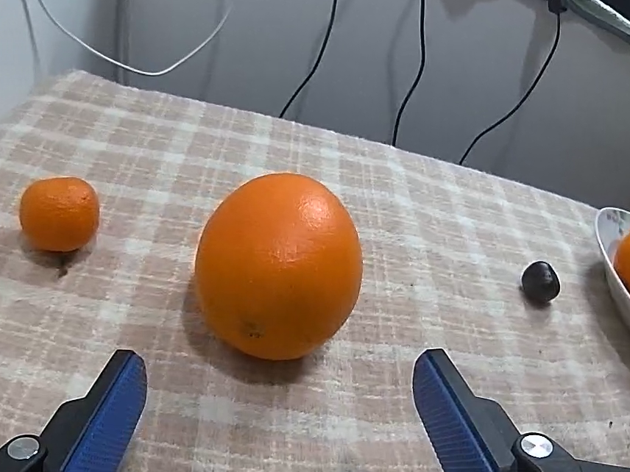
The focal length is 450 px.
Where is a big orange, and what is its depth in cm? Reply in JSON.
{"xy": [279, 257], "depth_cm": 14.8}
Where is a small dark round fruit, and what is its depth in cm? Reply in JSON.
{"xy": [540, 284], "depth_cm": 23.8}
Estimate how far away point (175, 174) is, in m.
0.252
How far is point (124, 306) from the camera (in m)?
0.180
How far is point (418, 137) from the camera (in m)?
0.543
